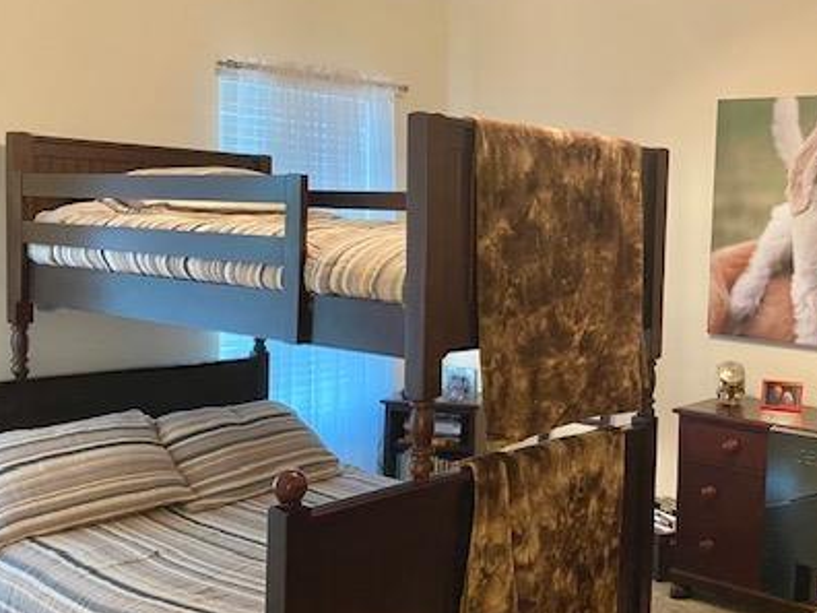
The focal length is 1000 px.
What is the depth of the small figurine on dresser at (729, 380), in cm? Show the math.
Edge pixels: (731, 361), (730, 405)
Actual span ≈ 17.2 cm
Span in pixels = sqrt((731 - 730)^2 + (405 - 361)^2) = 44 px
Distance = focal length * actual span / span in pixels = 1000 * 17.2 / 44 = 390.9 cm
